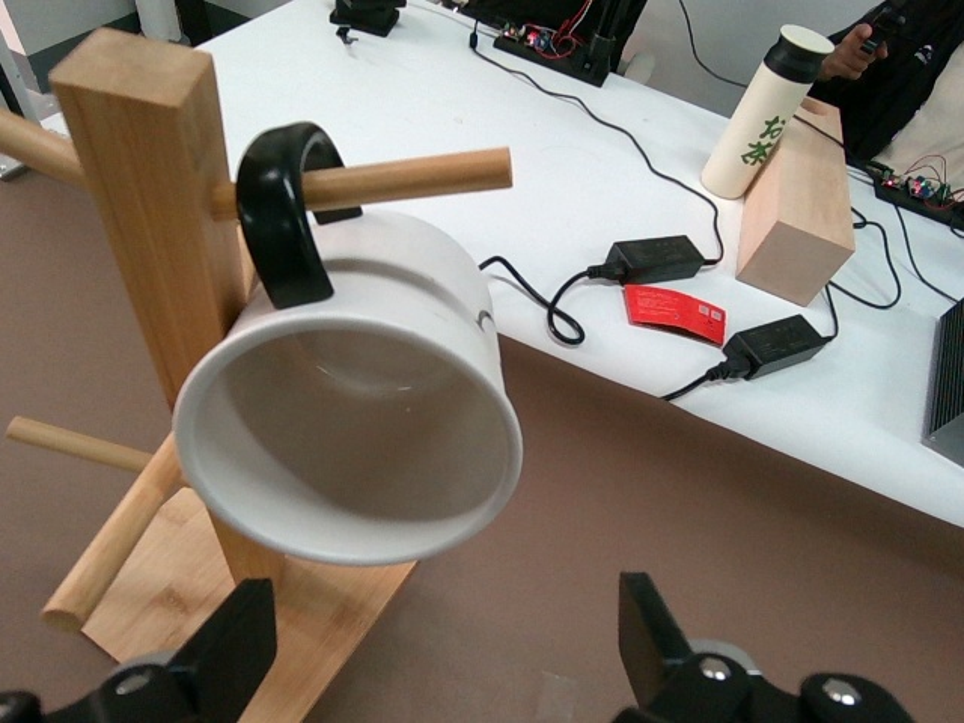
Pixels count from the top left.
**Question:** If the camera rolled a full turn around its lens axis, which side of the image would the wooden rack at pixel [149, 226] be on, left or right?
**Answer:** Left.

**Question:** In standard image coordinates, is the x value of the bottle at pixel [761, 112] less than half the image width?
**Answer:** No.

